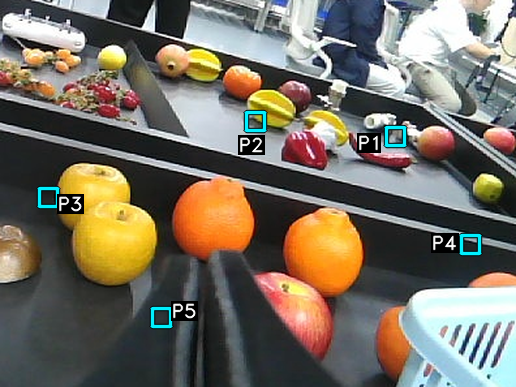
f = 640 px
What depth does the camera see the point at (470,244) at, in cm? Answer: 90.1 cm
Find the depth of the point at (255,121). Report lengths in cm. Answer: 133.8 cm
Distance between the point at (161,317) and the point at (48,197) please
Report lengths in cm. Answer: 70.0 cm
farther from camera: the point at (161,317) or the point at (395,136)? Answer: The point at (395,136)
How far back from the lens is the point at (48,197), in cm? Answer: 75.2 cm
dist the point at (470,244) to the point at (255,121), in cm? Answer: 56.3 cm
